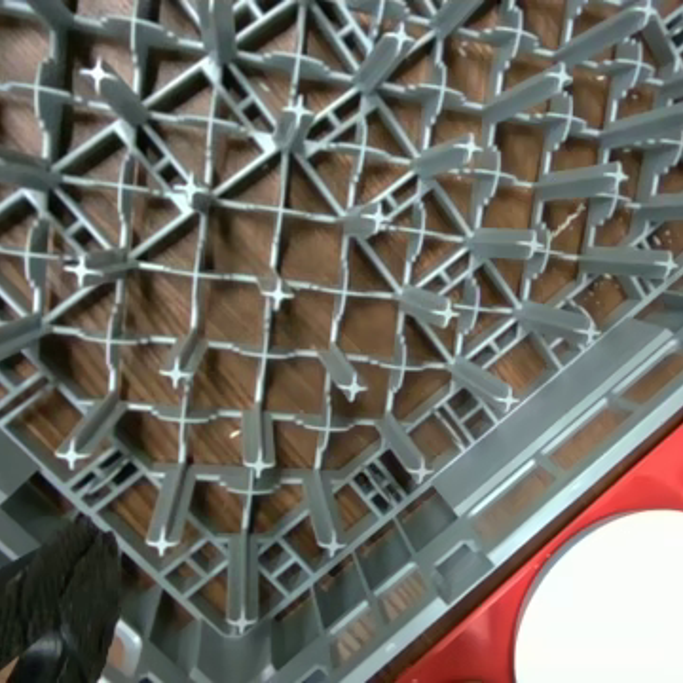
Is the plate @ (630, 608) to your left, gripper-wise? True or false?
false
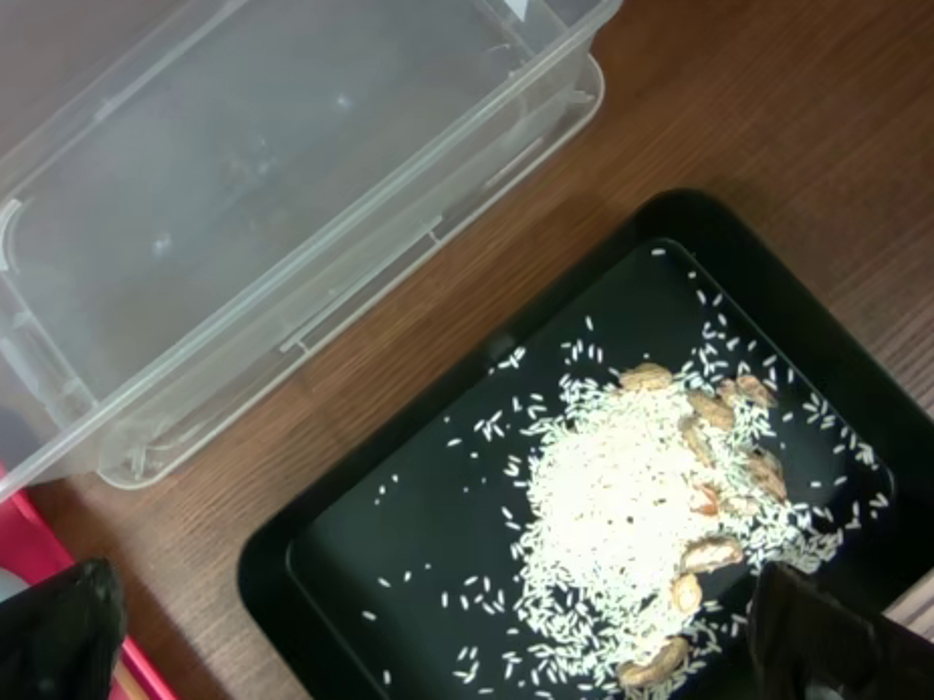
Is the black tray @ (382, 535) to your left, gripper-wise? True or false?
true
